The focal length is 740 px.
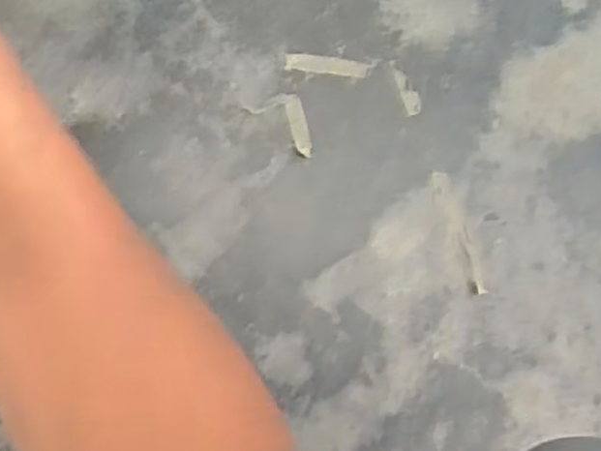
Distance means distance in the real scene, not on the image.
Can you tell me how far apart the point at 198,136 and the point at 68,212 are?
1.153 feet

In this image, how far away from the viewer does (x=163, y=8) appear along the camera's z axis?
608 millimetres

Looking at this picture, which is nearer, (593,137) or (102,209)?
(102,209)

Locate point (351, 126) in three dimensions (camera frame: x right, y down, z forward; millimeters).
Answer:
(43, -84, 629)

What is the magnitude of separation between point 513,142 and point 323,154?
168 millimetres

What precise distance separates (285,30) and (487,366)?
0.334 meters

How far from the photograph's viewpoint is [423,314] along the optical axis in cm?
63.3

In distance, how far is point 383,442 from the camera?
0.624 meters

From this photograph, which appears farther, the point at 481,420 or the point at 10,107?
the point at 481,420

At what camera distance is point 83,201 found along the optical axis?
26.4 centimetres

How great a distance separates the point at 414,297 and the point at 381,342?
0.154ft

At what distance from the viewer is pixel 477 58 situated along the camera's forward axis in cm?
64.5

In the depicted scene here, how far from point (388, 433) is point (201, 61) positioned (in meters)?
0.347

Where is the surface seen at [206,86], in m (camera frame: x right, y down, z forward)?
(-0.077, -0.114, 0.610)

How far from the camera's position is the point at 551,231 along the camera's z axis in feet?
2.145

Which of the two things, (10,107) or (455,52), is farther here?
(455,52)

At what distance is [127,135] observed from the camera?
0.595 meters

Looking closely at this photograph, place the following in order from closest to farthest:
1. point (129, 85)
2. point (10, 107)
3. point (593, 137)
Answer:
1. point (10, 107)
2. point (129, 85)
3. point (593, 137)

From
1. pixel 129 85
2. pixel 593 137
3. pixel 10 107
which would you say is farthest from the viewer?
pixel 593 137

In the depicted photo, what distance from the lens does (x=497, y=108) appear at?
2.131 feet

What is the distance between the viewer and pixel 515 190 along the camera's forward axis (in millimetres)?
647

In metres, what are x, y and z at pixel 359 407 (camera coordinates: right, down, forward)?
(0.049, 0.153, 0.621)

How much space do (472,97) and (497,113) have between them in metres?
0.027
